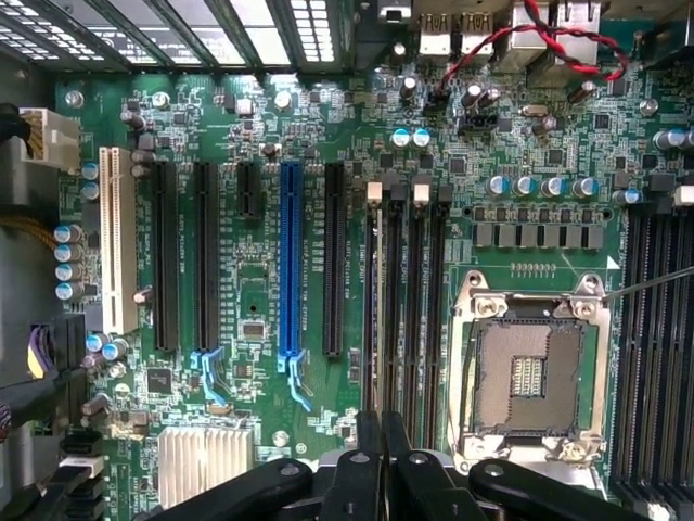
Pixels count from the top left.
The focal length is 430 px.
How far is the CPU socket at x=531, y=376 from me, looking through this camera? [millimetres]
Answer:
about 208 millimetres
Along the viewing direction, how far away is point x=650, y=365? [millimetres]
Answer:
about 201 millimetres
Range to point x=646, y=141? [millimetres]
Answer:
about 199 millimetres
